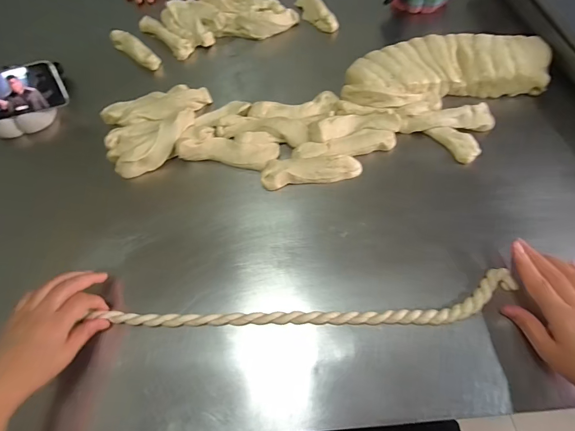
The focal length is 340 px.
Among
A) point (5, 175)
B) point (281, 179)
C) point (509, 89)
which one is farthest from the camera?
point (5, 175)

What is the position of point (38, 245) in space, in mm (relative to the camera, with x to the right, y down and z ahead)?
(-663, 80, 896)

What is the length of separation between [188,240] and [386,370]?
32.3 cm

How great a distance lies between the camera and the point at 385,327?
38.8 cm

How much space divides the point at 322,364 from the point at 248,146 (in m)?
0.321

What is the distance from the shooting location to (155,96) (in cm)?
58.1

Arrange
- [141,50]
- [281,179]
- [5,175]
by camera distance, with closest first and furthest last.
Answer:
[281,179] < [141,50] < [5,175]

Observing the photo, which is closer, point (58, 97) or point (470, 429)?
point (58, 97)

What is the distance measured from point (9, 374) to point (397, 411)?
1.255ft

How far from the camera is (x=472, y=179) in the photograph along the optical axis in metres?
0.497

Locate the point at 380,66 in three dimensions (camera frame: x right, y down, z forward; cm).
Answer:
(15.5, -25.0, 56.4)

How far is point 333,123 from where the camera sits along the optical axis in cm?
51.5

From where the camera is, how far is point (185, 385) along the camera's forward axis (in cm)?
37.9

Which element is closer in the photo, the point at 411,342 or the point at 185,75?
the point at 411,342

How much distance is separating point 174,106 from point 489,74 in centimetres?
51.7

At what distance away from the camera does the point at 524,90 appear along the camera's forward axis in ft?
1.811

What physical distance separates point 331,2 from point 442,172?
0.828m

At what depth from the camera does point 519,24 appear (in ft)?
2.262

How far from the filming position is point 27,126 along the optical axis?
57.9 cm

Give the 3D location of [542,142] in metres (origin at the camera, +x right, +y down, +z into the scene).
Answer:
(0.382, -0.109, 0.505)

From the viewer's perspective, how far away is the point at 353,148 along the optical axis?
50.5 cm

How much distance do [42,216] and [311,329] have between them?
78.3 cm

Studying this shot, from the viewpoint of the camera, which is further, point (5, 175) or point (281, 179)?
point (5, 175)
